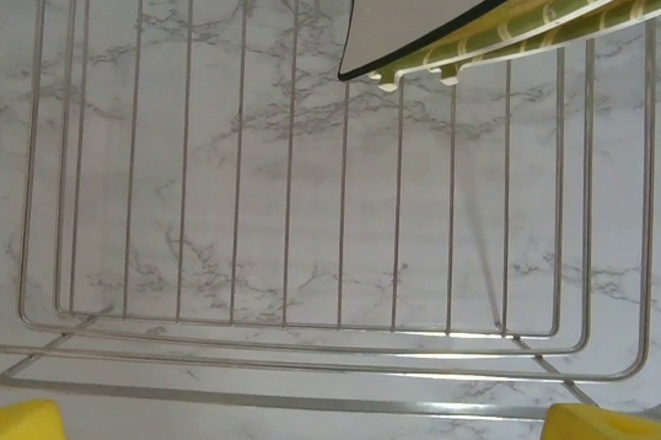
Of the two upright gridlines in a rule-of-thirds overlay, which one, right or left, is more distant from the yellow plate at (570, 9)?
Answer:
Left.
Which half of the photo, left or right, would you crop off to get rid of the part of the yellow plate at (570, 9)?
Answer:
Right.
